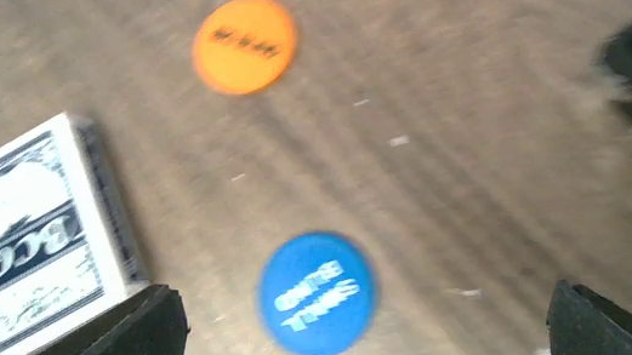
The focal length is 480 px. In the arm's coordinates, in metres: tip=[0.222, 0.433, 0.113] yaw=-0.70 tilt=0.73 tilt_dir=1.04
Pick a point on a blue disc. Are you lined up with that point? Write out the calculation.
Blue disc: pixel (317, 285)
Going straight down, the gripper lands at: (403, 296)
Gap right in the picture ≈ -0.035 m
Gap up in the picture ≈ 0.004 m
Picture right, in the arm's axes = (cos(yaw), sin(yaw)) = (cos(-0.70), sin(-0.70)) = (0.765, -0.644)
Picture up, in the arm's axes = (-sin(yaw), cos(yaw)) = (0.644, 0.765)
Move = gap right × picture right + gap up × picture up = -0.035 × (0.765, -0.644) + 0.004 × (0.644, 0.765) = (-0.024, 0.026) m
Target = tip + move = (0.222, 0.433) + (-0.024, 0.026) = (0.198, 0.459) m
Distance to move = √((-0.024)² + 0.026²) = 0.035 m
Lined up (within 0.02 m)? 0.035 ≥ 0.02, so no
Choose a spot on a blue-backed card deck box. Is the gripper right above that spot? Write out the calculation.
Blue-backed card deck box: pixel (55, 248)
Going straight down, the gripper lands at: (403, 296)
Gap right in the picture ≈ -0.146 m
Gap up in the picture ≈ 0.018 m
Picture right, in the arm's axes = (cos(yaw), sin(yaw)) = (cos(-0.70), sin(-0.70)) = (0.765, -0.644)
Picture up, in the arm's axes = (-sin(yaw), cos(yaw)) = (0.644, 0.765)
Move = gap right × picture right + gap up × picture up = -0.146 × (0.765, -0.644) + 0.018 × (0.644, 0.765) = (-0.100, 0.108) m
Target = tip + move = (0.222, 0.433) + (-0.100, 0.108) = (0.122, 0.541) m
Distance to move = √((-0.100)² + 0.108²) = 0.147 m
Lined up (within 0.02 m)? 0.147 ≥ 0.02, so no
